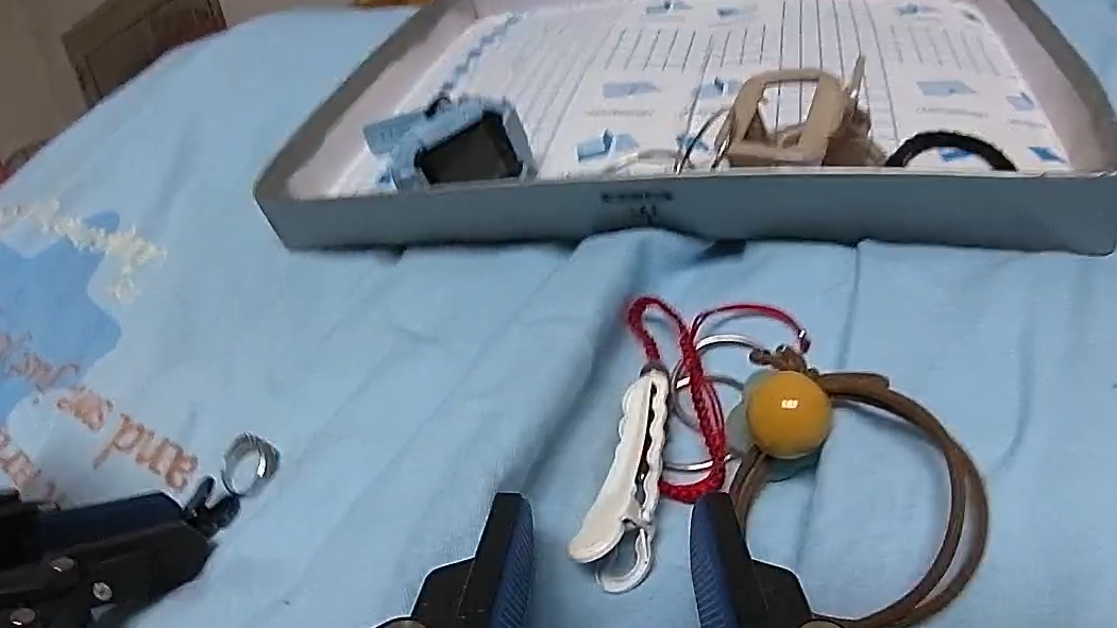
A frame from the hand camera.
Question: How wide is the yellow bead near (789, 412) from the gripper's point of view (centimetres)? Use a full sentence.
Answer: For the yellow bead near (789, 412), the width is 1.8 centimetres.

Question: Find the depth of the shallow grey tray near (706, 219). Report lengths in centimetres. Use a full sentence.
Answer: The shallow grey tray near (706, 219) lies at roughly 20.0 centimetres from the camera.

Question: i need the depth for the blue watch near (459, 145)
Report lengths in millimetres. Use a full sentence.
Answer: The camera is separated from the blue watch near (459, 145) by 235 millimetres.

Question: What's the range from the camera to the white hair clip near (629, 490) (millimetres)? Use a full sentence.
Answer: Along the camera's viewing axis, the white hair clip near (629, 490) is 127 millimetres out.

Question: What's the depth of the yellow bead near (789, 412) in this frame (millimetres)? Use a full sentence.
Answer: The distance from the camera to the yellow bead near (789, 412) is 127 millimetres.

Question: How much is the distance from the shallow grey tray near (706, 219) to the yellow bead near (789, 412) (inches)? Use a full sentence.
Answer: The estimated distance from the yellow bead near (789, 412) to the shallow grey tray near (706, 219) is 3.5 inches.

